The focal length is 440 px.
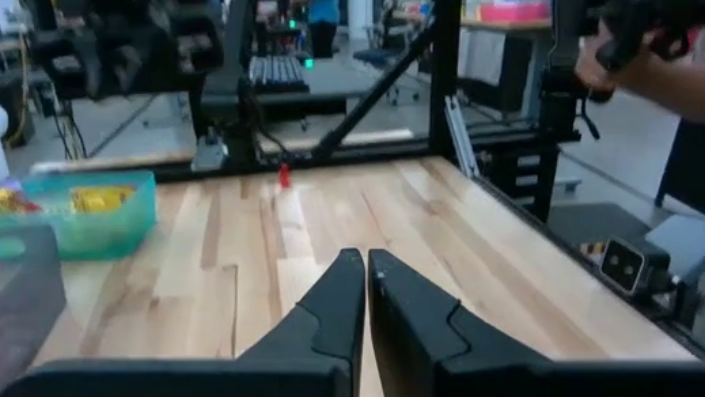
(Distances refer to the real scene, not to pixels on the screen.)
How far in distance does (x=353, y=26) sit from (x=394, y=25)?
94.4cm

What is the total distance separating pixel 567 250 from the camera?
0.51m

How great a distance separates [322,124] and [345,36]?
4.07 m

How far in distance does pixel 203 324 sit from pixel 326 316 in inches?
14.73

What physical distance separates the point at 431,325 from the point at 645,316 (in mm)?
427

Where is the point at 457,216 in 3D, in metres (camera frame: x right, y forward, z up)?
(0.137, 0.591, -0.024)

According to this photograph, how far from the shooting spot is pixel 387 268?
0.09 metres

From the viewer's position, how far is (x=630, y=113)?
10.170ft

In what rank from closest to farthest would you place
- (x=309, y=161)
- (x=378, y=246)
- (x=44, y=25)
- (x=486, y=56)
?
(x=378, y=246) → (x=309, y=161) → (x=44, y=25) → (x=486, y=56)

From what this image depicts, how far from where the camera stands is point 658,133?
2.87 m

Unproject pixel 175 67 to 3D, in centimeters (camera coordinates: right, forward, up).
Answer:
(-18.2, 43.8, 13.5)

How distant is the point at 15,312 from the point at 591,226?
242.0 cm

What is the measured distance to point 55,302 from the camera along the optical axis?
408mm

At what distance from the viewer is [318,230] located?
563mm

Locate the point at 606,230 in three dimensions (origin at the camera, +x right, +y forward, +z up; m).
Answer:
(1.237, 2.220, -0.155)

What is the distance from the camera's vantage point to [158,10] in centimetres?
43.5

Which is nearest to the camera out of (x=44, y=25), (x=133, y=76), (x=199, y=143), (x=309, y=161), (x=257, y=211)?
(x=133, y=76)

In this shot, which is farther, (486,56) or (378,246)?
(486,56)

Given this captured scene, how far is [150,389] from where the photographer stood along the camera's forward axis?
3.5 cm

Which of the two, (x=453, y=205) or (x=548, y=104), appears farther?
(x=548, y=104)

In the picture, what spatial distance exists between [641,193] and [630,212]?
29.2 cm

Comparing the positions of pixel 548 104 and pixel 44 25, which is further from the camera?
pixel 44 25

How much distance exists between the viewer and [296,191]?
67.9cm
